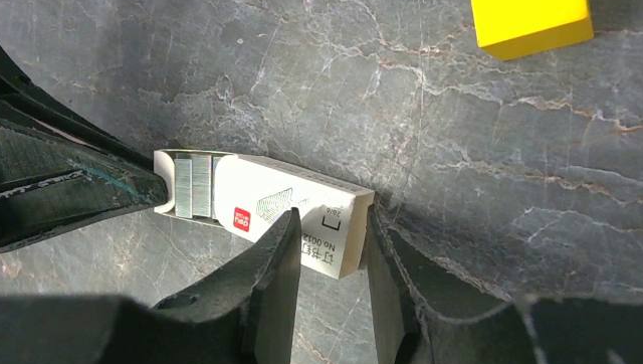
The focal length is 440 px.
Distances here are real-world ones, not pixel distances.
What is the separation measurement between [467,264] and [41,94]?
0.20m

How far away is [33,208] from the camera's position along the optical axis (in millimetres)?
191

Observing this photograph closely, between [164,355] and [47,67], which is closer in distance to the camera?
[164,355]

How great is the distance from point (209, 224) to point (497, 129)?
124 mm

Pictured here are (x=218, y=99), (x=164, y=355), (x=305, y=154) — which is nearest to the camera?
(x=164, y=355)

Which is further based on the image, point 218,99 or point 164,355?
point 218,99

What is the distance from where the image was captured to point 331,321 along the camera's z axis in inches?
6.75

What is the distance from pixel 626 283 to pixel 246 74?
15.4 centimetres

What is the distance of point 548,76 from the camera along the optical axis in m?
0.12

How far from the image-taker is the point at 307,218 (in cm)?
15.4

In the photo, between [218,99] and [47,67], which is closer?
[218,99]

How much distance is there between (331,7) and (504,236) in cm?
10.2

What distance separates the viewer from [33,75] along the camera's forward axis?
299 mm

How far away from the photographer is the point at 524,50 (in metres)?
0.12

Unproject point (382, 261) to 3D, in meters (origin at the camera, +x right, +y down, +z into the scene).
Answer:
(0.014, 0.018, 0.099)

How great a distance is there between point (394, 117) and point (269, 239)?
65 millimetres

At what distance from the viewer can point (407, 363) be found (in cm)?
6.2

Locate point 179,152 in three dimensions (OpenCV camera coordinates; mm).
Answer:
(-63, -13, 195)

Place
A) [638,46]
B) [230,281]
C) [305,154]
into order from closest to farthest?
[230,281] < [638,46] < [305,154]

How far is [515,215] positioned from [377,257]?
0.162 ft

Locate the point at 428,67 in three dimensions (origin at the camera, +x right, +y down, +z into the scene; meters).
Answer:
(0.035, -0.038, 0.141)

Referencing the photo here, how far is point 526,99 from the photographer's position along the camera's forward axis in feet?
0.41

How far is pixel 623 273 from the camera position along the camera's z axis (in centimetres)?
11.4
